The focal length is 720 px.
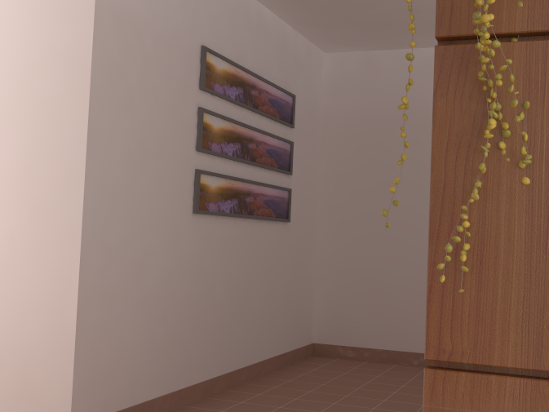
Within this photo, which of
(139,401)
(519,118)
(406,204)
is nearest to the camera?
(519,118)

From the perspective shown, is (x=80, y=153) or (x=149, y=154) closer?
(x=80, y=153)

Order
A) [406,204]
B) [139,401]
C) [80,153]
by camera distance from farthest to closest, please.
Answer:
[406,204] > [139,401] > [80,153]

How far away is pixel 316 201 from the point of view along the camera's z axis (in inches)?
232

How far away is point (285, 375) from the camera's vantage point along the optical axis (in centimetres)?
499

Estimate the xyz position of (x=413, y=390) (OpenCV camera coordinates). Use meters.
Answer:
(0.89, 1.19, 4.62)

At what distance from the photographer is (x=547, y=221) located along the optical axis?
2.71 ft

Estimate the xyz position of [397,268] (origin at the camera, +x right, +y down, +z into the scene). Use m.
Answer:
(0.97, 0.50, 5.67)

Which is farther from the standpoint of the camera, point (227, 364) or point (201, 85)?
point (227, 364)

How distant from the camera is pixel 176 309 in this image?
3934 mm

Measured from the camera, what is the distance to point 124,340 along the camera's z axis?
3504 mm

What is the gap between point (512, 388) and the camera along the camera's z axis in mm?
833

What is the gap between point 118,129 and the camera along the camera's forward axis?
342 cm

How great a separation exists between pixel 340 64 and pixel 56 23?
3.06 metres

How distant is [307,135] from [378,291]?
1.36m

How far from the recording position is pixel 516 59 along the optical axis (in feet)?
2.79

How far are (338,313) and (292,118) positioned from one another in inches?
64.5

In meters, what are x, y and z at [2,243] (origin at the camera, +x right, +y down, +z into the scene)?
(-1.23, 0.17, 3.36)

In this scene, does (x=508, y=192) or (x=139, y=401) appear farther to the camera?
(x=139, y=401)

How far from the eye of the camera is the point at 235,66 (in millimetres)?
4486

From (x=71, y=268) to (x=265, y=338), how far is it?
2.10 m

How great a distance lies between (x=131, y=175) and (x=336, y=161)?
2685 millimetres

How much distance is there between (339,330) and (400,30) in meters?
2.39
